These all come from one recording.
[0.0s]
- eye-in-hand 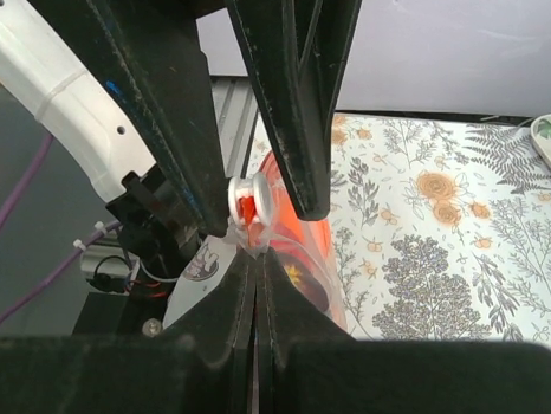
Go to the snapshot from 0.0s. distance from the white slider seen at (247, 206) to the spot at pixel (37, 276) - 43.0 cm
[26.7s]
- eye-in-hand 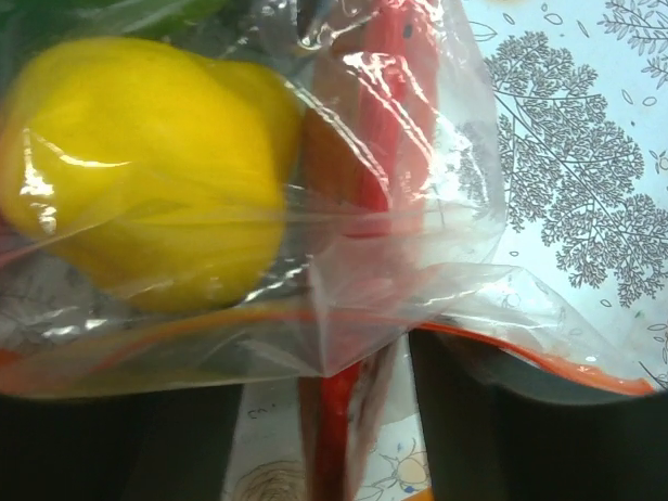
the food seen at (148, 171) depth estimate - 9.3 cm
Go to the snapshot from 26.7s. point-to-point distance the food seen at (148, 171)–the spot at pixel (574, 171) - 17.4 cm
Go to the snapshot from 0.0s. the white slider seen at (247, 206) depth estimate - 12.8 cm
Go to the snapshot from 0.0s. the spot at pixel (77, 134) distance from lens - 34.0 cm
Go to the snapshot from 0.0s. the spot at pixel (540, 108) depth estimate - 67.8 cm
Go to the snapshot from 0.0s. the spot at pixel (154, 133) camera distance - 11.2 cm
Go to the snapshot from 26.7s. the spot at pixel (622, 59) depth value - 19.3 cm
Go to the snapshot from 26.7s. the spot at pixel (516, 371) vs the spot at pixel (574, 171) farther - The spot at pixel (574, 171)
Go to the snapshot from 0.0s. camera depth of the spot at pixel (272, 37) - 9.9 cm
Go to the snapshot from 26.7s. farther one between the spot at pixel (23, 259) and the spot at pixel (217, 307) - The spot at pixel (23, 259)
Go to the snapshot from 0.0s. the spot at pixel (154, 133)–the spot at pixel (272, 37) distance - 3.7 cm
